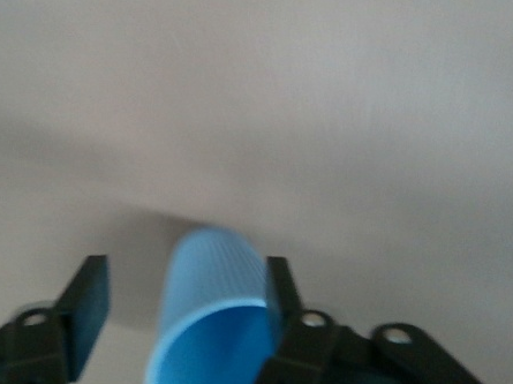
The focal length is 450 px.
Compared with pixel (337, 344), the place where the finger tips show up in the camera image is higher.
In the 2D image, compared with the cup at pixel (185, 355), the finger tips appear higher.
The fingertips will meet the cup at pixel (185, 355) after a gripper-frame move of 0.2 inches left, 2.2 inches down and 2.1 inches forward.
